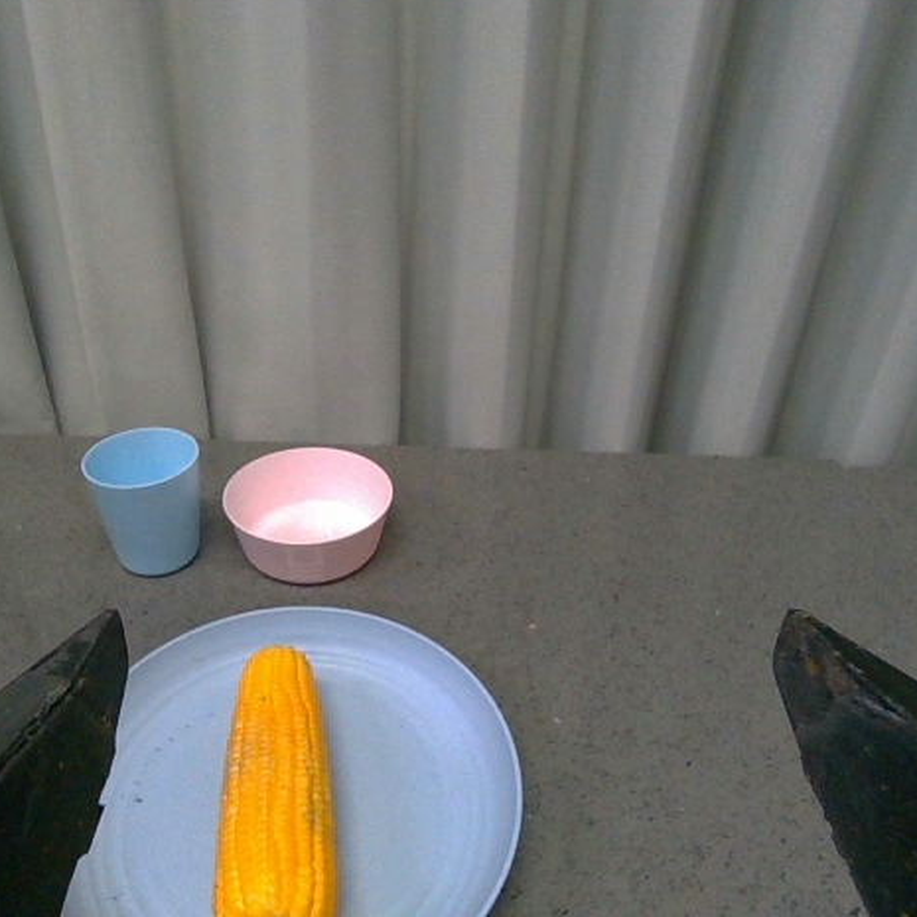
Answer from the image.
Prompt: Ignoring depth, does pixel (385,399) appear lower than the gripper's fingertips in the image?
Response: no

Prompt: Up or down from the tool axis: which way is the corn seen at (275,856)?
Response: down

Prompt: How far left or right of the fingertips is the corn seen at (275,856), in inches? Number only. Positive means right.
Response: -1.8

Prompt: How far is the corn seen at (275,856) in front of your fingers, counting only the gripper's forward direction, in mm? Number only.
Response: 115

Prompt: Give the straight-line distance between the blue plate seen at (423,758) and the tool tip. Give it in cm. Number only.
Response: 33.7

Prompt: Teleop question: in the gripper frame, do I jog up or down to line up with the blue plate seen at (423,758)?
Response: down

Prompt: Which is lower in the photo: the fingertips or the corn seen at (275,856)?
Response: the corn seen at (275,856)

